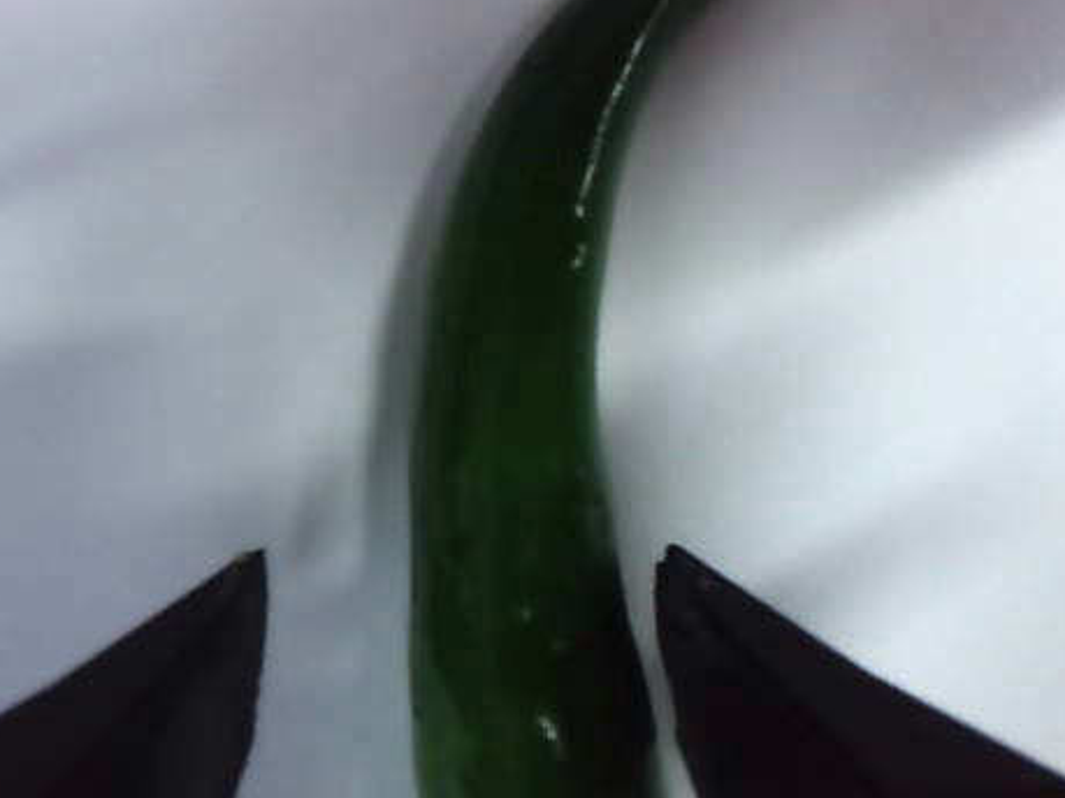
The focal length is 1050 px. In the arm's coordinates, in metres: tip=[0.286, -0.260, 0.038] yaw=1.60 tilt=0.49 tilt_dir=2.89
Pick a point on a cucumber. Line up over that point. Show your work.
Cucumber: at (516, 488)
Spot straight below the gripper: (462, 585)
Offset right in the image ≈ 0.004 m
Offset up in the image ≈ 0.012 m
Image right, in the arm's axes = (cos(yaw), sin(yaw)) = (cos(1.60), sin(1.60)) = (-0.029, 1.000)
Image up, in the arm's axes = (-sin(yaw), cos(yaw)) = (-1.000, -0.029)
Move = offset right · image right + offset up · image up = 0.004 · (-0.029, 1.000) + 0.012 · (-1.000, -0.029) = (-0.012, 0.004) m
Goal = tip + move = (0.286, -0.260) + (-0.012, 0.004) = (0.274, -0.256) m
Distance to move = √((-0.012)² + 0.004²) = 0.013 m
Lined up already (within 0.02 m)? 0.013 < 0.02, so yes
